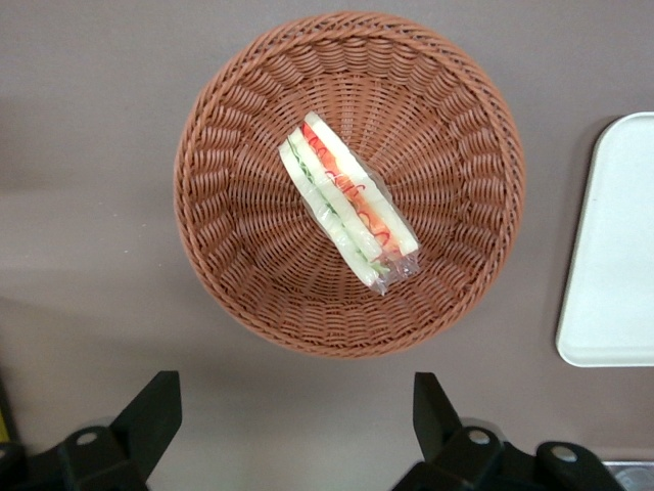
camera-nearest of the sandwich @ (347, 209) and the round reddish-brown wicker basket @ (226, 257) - the sandwich
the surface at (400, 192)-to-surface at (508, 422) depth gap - 4.4 inches
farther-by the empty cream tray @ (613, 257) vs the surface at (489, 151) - 2.9 inches
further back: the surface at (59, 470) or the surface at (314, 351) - the surface at (314, 351)
